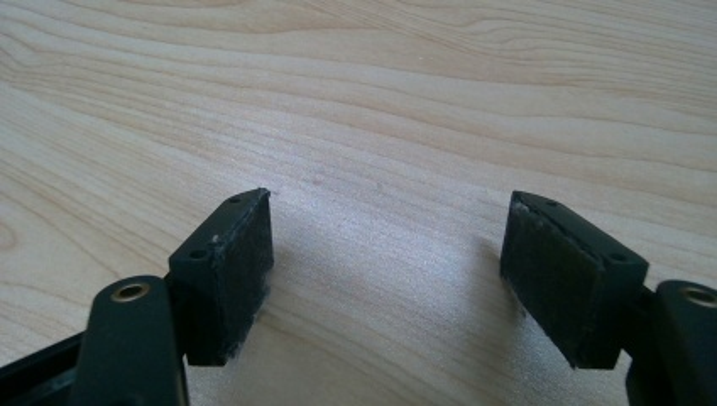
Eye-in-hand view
Prompt: Which one is farther, camera-wise: the spot at pixel x=486, y=264 or the spot at pixel x=87, y=117?
Response: spot at pixel x=87, y=117

Prompt: What's the 3D distance the spot at pixel x=486, y=264 to the spot at pixel x=552, y=296 (centimetres)? Just the number.
Response: 3.2

Prompt: How far back from the lens is the spot at pixel x=552, y=239 (centimetres)? Just the number.
Response: 7.1

